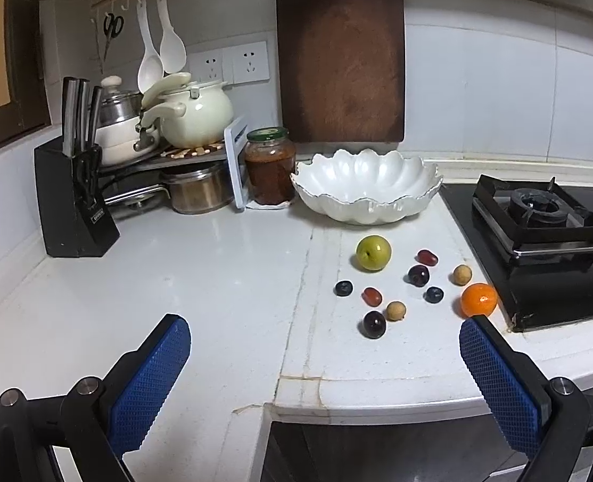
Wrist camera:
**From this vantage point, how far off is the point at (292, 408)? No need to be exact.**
281 mm

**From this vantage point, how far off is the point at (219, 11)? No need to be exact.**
595 mm

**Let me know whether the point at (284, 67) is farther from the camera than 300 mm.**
yes

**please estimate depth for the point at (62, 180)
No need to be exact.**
472 mm

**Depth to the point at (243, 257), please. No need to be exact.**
509 mm

